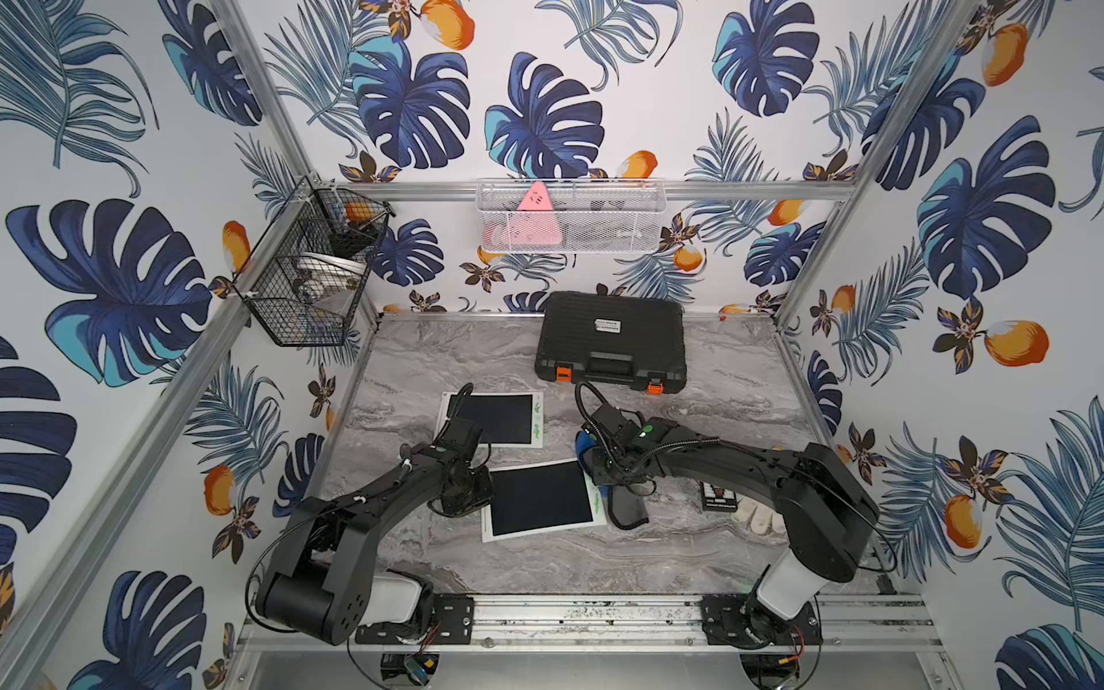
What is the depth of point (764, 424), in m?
1.025
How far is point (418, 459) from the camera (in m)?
0.644
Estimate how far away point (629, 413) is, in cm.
82.4
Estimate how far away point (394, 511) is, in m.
0.525
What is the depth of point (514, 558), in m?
0.833
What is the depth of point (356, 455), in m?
0.978
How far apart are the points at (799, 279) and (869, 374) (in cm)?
33.3
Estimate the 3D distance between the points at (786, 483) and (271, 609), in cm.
55.7
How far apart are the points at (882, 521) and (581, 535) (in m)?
0.627
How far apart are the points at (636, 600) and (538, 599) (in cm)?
18.1
